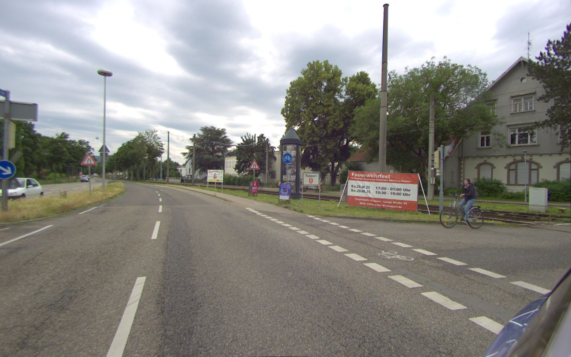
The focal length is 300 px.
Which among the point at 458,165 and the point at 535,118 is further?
the point at 458,165

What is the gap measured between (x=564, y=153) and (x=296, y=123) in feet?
114

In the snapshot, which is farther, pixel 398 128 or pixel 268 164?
pixel 268 164

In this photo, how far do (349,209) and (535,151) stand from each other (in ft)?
98.7

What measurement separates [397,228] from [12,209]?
12866mm

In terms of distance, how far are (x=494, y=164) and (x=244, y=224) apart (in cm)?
3649

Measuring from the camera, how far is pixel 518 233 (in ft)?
29.7

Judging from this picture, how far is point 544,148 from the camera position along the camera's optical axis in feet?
102

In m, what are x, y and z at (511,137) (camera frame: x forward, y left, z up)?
(33.30, -25.92, 4.12)

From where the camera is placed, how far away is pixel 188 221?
10.1 metres

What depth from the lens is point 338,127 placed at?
48485 millimetres

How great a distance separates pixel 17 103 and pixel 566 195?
1492 inches

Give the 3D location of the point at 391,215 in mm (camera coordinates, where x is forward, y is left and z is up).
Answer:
(11715, -4355, -1553)

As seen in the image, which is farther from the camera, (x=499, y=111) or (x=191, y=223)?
(x=499, y=111)

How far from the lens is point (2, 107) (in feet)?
32.2

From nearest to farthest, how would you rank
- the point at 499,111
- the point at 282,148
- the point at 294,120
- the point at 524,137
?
1. the point at 282,148
2. the point at 499,111
3. the point at 524,137
4. the point at 294,120

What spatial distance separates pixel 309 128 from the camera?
162ft

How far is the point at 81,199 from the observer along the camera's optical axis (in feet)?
49.8

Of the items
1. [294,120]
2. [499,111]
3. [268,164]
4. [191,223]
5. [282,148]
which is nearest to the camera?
[191,223]

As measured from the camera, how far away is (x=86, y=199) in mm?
16243

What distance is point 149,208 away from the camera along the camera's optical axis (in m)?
14.2

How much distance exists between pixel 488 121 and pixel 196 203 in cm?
2781

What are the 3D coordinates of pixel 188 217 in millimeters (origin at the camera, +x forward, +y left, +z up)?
(11367, 3593, -1547)
